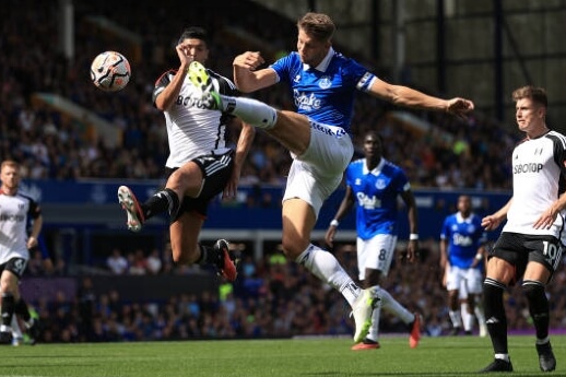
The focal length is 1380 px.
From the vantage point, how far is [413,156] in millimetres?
42243

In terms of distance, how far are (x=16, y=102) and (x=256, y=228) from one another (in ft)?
22.3

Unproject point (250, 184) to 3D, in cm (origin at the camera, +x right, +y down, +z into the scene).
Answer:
(-81, -11, 3466)

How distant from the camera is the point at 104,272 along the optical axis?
28823mm

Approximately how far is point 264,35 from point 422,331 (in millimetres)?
20917

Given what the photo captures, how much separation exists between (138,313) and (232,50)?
2015 centimetres

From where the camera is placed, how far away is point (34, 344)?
19325 millimetres

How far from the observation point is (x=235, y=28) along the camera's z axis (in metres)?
48.9

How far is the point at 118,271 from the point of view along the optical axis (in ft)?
96.2

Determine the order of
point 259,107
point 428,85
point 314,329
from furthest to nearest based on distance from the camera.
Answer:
point 428,85, point 314,329, point 259,107

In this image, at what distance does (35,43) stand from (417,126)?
1496 centimetres

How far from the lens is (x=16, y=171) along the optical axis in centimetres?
1871

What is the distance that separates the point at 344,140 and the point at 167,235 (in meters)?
22.8

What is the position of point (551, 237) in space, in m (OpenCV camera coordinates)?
(2.13, 0.39, 11.00)

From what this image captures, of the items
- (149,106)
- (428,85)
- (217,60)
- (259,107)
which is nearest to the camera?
(259,107)

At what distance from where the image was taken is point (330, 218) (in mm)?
35346

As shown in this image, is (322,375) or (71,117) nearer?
(322,375)

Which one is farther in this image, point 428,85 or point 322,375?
point 428,85

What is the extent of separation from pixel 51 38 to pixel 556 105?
71.7ft

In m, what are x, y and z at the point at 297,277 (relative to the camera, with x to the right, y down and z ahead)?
(0.35, 2.09, 32.76)

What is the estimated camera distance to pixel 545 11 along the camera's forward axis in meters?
52.7

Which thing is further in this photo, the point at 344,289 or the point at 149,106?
the point at 149,106

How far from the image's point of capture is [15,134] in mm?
30844
